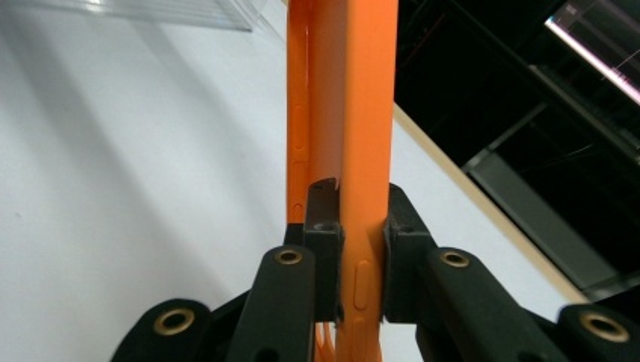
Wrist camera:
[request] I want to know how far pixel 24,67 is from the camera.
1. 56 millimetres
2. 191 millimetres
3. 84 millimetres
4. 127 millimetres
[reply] 2
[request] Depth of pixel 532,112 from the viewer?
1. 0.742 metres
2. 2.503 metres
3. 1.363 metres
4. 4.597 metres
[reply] 3
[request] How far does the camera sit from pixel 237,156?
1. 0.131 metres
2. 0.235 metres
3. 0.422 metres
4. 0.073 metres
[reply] 2
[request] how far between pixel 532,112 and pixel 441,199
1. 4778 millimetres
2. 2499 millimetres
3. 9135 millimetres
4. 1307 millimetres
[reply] 4
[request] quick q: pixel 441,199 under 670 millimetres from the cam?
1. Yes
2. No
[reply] 1
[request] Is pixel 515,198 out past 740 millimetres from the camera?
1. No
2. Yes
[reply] 2
